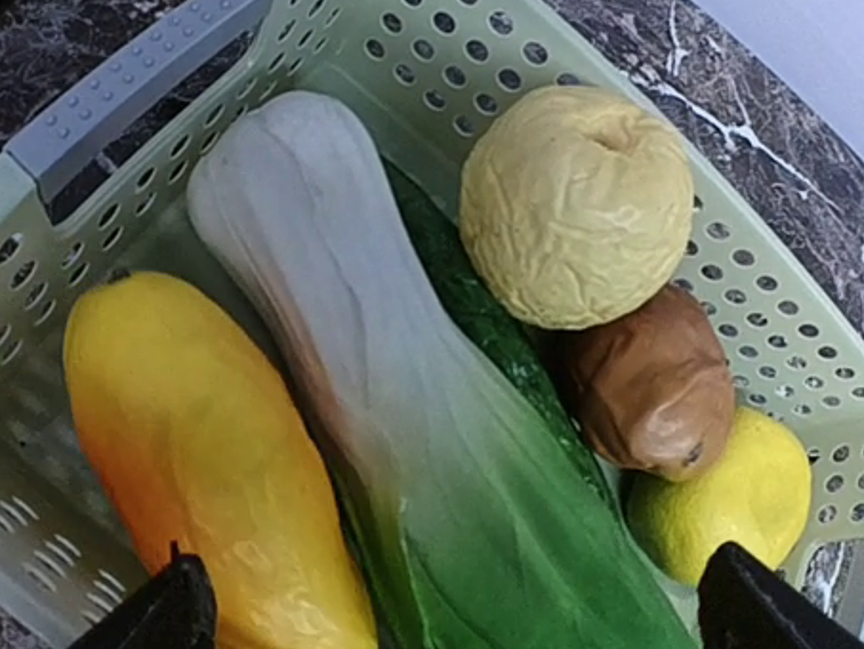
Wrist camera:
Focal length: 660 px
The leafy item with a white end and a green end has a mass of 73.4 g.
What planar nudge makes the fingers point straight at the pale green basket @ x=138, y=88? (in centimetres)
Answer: left 7.0; up 6.5
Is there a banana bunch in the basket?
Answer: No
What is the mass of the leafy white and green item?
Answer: 73.4 g
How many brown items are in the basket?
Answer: One
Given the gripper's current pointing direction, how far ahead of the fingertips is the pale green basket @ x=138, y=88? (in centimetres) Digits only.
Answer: 6.9
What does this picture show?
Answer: A pale green plastic basket on a dark marbled surface holds what look like toy fruits and vegetables, with two dark gripper tips at the bottom edge.
